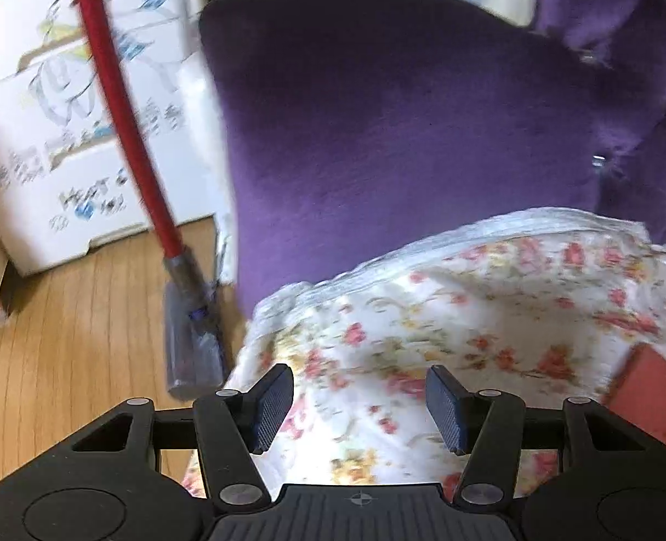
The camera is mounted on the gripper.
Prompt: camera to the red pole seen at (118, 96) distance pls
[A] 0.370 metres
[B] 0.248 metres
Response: [A] 0.370 metres

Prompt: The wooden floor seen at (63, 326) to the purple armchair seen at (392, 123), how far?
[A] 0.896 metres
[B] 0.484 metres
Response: [A] 0.896 metres

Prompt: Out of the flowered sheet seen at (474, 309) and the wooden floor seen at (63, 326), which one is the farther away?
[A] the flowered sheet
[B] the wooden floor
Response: [B] the wooden floor

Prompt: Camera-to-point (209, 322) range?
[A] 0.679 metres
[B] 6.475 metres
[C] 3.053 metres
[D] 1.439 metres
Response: [A] 0.679 metres

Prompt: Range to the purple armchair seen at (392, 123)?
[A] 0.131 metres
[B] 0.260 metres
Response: [B] 0.260 metres

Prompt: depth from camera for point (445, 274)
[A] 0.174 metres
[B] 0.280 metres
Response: [B] 0.280 metres

